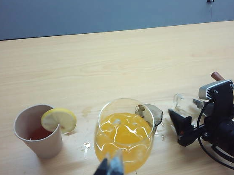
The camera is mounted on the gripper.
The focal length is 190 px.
How far are you from the goblet at (124, 133)? Measure from the fingertips. Give it in inches.
5.8 inches.
How far are you from the lemon slice at (58, 120)? Measure from the fingertips. Give it in inches.
10.3 inches.
How far are you from the cup at (184, 103)? Measure from the fingertips. Give it in inches.
17.3 inches.
